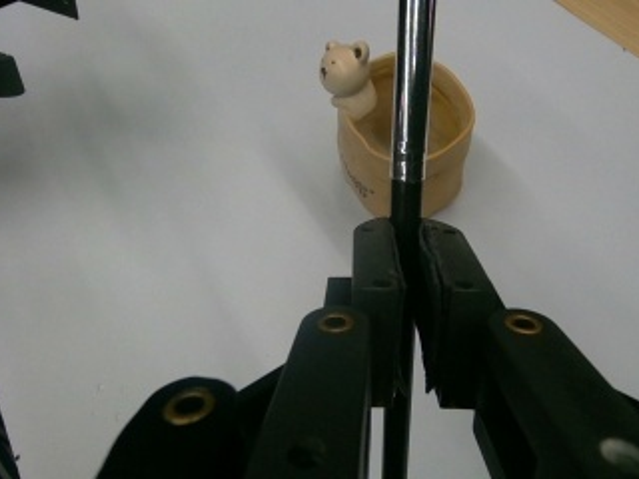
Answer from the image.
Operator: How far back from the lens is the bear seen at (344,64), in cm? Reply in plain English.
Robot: From the lens, the bear seen at (344,64) is about 21.4 centimeters away.
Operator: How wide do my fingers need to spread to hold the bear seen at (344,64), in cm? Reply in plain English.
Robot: Edge to edge, the bear seen at (344,64) spans 2.4 centimeters.
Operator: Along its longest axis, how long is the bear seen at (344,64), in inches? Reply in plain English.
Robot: From one end to the other, the bear seen at (344,64) is roughly 1.5 inches.
